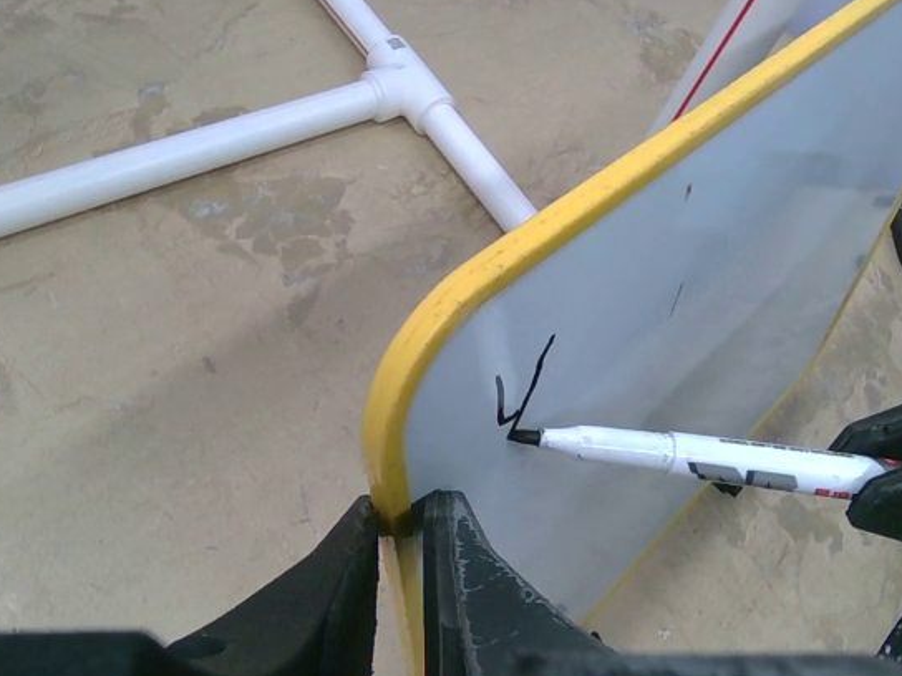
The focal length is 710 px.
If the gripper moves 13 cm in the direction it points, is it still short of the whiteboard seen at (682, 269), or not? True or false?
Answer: false
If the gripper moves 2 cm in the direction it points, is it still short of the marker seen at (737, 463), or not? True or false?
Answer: false
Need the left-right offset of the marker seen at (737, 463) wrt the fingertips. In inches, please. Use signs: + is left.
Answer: -2.8
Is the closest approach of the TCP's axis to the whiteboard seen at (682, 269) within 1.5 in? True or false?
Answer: false
